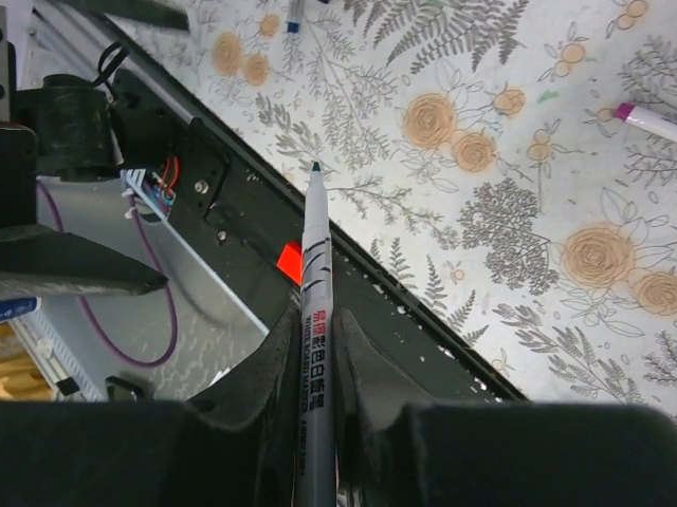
The distance between the lens and the white marker near <315, 232> is 6.4 in.
The distance between the lens and the surface at <604, 170> is 11.4 in.
In the real scene, the white marker near <315, 232> and the surface at <604, 170> are separated by 8.6 in, point to point.
